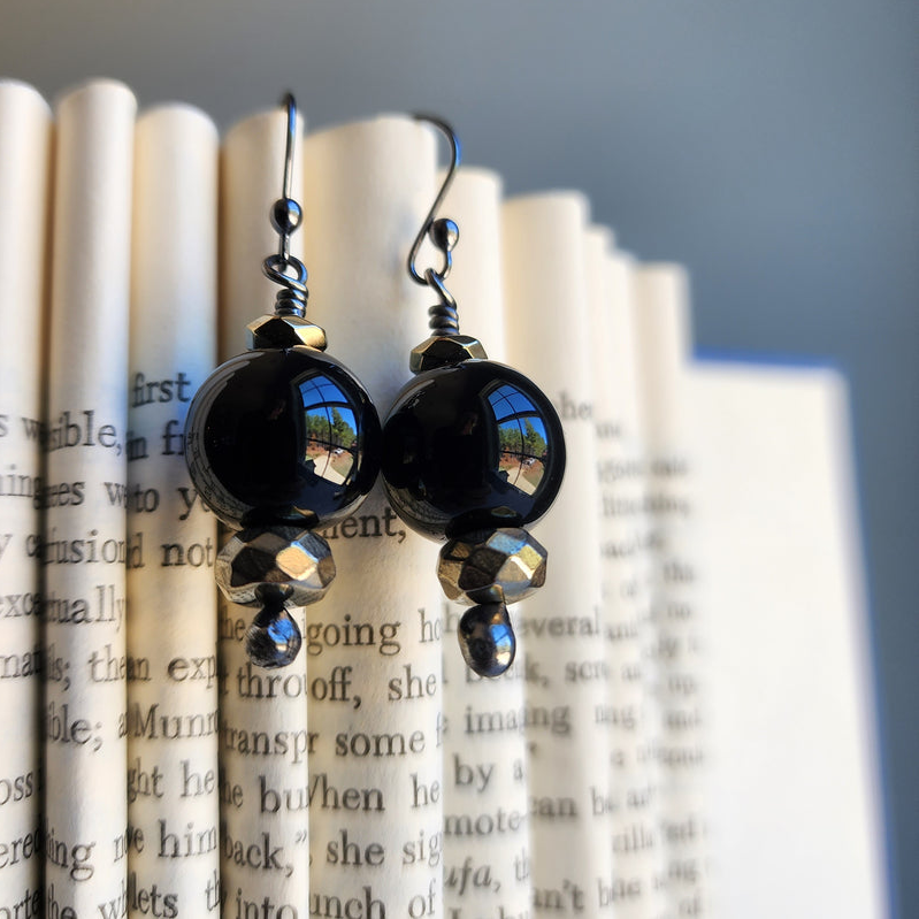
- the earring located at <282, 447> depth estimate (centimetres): 8.7
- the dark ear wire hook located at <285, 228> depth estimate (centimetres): 9.7
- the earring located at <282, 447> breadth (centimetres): 1.3
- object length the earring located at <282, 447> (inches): 1.5
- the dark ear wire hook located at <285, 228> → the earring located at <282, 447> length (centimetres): 1.9
